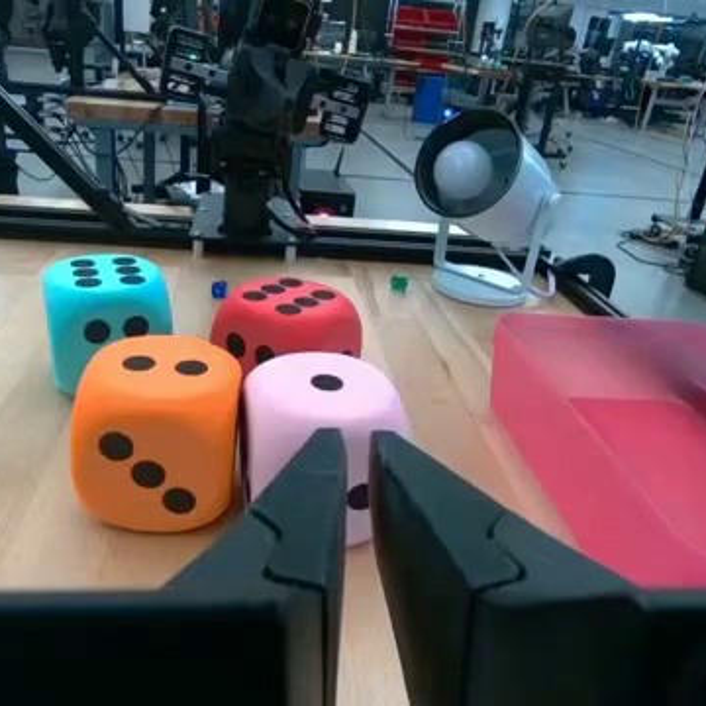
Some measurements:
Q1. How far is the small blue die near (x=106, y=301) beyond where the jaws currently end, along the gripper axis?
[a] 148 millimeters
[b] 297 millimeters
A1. [b] 297 millimeters

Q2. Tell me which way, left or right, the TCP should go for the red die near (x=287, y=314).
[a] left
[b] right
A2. [a] left

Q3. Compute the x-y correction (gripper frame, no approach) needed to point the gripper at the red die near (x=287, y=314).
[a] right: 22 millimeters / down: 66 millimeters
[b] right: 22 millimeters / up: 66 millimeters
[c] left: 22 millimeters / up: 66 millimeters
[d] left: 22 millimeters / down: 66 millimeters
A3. [d] left: 22 millimeters / down: 66 millimeters

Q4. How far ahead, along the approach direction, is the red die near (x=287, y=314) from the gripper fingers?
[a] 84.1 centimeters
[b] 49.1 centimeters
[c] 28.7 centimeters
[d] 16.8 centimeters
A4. [c] 28.7 centimeters

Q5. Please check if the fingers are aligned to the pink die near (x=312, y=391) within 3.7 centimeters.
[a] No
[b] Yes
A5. [a] No

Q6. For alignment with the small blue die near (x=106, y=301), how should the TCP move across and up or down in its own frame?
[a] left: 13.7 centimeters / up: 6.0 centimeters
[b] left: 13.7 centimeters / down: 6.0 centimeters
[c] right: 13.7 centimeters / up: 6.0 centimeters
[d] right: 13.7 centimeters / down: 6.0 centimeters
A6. [b] left: 13.7 centimeters / down: 6.0 centimeters

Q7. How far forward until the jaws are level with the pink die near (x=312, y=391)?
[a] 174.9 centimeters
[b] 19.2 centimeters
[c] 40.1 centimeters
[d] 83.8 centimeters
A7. [b] 19.2 centimeters

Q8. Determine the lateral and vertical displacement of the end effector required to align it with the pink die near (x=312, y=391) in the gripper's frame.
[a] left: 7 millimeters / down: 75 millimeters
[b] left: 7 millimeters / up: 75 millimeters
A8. [a] left: 7 millimeters / down: 75 millimeters

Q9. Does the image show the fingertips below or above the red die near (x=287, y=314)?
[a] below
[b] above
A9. [a] below

